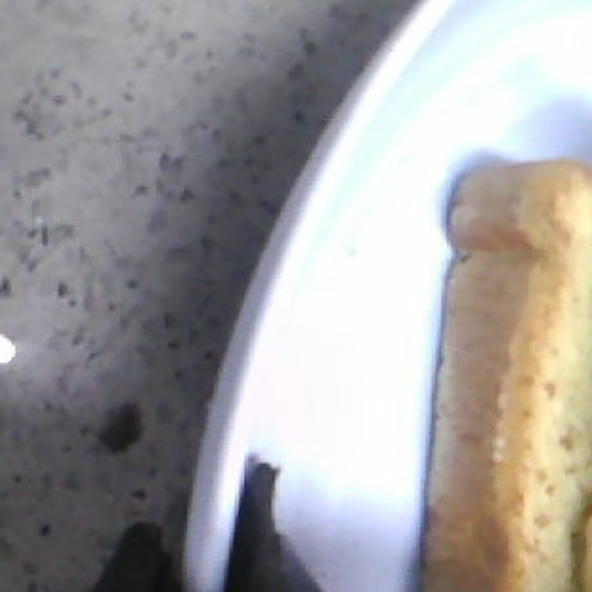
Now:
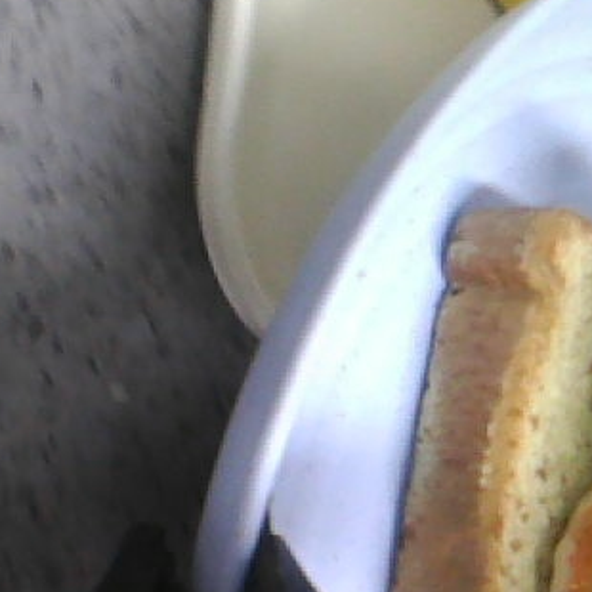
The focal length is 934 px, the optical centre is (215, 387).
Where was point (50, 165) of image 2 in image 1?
out of view
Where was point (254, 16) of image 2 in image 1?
out of view
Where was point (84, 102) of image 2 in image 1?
out of view
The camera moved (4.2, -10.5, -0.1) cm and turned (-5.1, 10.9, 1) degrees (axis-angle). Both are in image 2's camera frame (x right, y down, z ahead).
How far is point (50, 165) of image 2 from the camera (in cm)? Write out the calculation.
Match in image 1: out of view, so can't triangulate
Estimated depth ≈ 16.1 cm
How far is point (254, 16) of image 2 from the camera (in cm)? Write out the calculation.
Match in image 1: out of view, so can't triangulate
Estimated depth ≈ 18.0 cm
